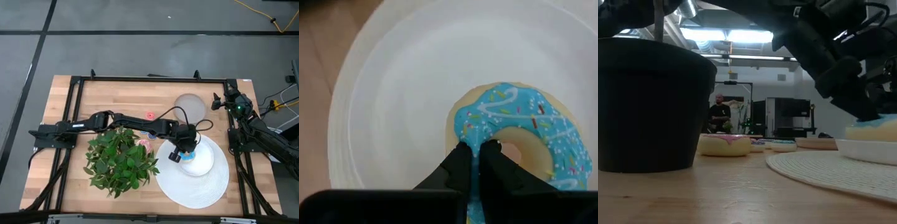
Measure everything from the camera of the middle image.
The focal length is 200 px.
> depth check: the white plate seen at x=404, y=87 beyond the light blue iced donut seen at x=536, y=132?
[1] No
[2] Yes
2
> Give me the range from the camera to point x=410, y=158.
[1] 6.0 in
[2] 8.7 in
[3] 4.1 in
1
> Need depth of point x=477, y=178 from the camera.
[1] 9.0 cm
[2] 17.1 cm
1
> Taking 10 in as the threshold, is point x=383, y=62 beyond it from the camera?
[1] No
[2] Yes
1
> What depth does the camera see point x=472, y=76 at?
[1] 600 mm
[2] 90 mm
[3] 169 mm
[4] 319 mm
3
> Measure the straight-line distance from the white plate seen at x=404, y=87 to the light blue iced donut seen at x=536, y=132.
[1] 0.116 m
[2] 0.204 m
1
